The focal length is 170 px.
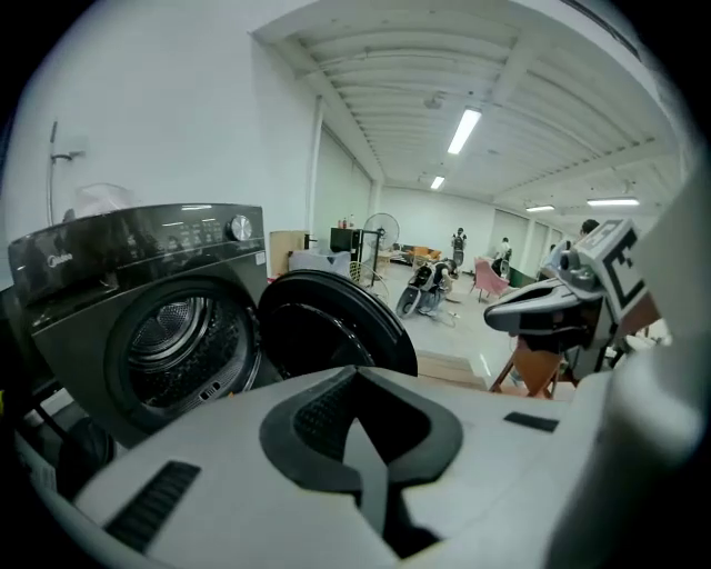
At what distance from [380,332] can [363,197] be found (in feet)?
16.045

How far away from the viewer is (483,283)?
289.5 cm

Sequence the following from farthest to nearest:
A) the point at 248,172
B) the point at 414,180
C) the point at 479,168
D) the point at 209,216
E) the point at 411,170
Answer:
the point at 414,180 → the point at 411,170 → the point at 479,168 → the point at 248,172 → the point at 209,216

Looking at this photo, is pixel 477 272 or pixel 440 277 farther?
pixel 477 272

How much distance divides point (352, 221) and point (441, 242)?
167.35 inches

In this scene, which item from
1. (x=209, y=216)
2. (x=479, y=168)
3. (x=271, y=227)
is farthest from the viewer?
(x=479, y=168)

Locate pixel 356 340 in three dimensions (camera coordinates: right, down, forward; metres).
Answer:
(0.003, 0.107, 0.311)

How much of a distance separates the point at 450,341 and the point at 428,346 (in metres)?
0.351

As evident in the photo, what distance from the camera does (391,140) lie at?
2769 mm

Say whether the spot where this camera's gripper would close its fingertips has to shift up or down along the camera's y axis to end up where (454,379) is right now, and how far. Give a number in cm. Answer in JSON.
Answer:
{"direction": "down", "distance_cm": 64.6}

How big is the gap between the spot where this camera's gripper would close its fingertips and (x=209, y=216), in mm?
430

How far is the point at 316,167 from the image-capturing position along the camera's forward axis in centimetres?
178.3

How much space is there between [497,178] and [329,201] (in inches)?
160.97

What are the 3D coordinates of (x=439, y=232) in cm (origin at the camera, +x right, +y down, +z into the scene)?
(299.5, -183.3, 541.3)

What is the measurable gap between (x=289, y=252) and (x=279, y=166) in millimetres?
864

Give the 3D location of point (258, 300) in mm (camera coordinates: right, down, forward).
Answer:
(-302, 50, 485)

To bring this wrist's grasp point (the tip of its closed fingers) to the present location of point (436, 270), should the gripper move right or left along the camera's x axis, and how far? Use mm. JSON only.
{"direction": "right", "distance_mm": 1161}

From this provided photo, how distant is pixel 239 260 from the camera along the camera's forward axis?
398mm

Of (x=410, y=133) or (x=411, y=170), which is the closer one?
(x=410, y=133)

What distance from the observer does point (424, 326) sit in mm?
2107

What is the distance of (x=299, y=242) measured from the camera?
5.912 ft

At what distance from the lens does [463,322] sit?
88.27 inches

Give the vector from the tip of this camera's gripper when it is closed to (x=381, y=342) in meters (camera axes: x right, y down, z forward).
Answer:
(0.042, 0.053, 0.185)

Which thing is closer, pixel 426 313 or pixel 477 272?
pixel 426 313

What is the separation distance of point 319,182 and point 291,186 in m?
0.834

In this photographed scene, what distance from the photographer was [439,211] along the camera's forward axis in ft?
17.133

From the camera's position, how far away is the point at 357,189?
3816 millimetres
